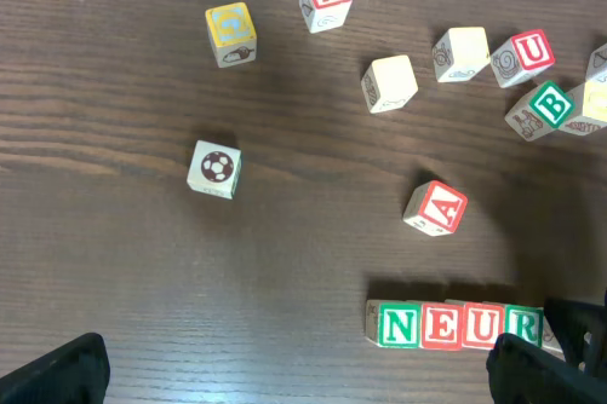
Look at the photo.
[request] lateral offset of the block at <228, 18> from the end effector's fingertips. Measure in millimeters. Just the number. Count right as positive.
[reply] -47
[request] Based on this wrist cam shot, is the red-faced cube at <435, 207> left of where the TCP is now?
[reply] no
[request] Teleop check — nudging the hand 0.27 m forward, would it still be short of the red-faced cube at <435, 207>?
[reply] no
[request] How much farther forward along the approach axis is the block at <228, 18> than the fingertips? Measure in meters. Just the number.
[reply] 0.240
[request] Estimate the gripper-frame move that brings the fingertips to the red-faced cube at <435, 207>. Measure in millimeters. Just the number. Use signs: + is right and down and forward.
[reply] 100, 44, 183
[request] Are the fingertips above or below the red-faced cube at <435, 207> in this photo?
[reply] below
